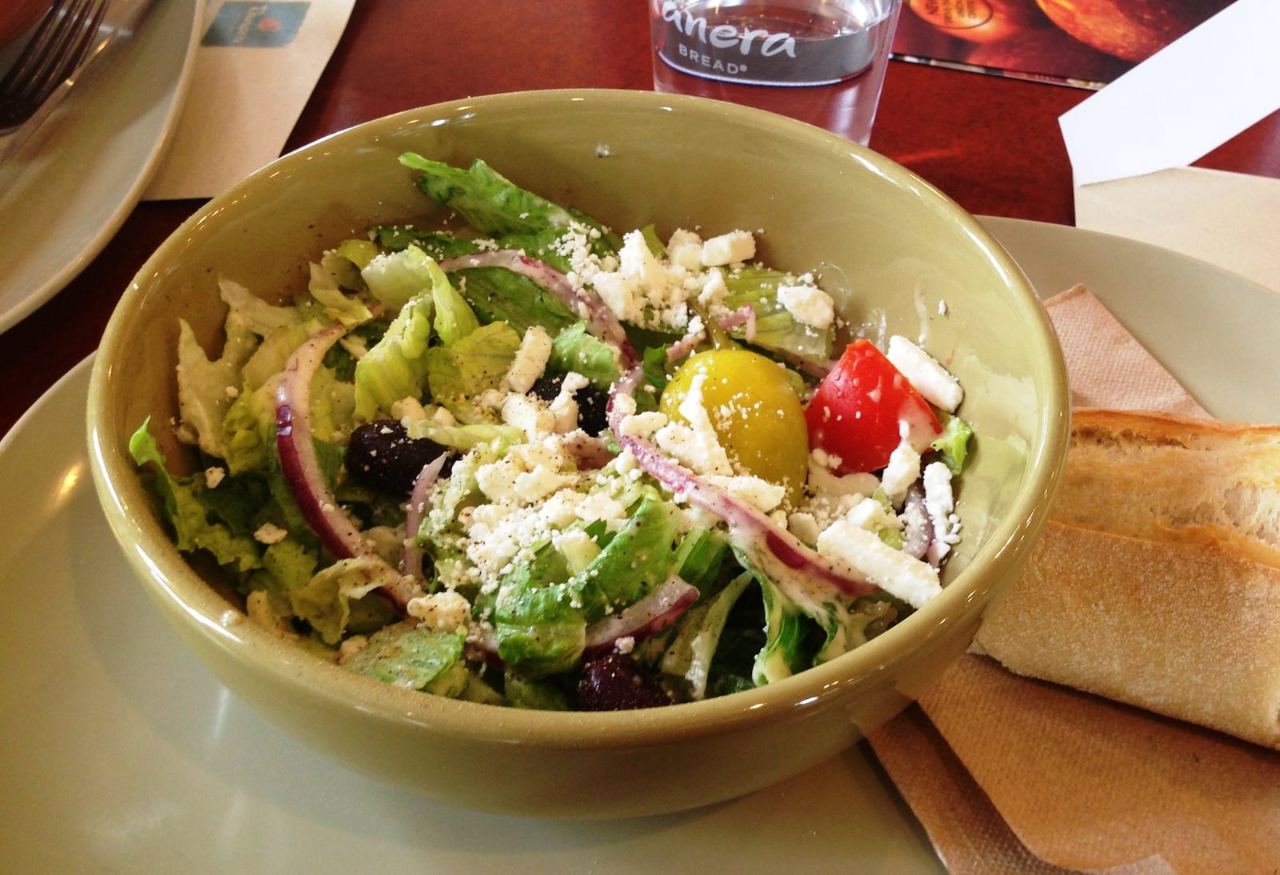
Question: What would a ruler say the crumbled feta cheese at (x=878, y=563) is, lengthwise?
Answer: About 2.1 centimetres, I think.

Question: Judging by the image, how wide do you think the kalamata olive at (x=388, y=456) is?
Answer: 1.3 centimetres

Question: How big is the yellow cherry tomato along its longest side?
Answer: Maybe 3.2 centimetres.

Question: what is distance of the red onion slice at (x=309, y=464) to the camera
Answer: It's roughly 24.8 centimetres from the lens.

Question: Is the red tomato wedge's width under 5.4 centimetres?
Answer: Yep.

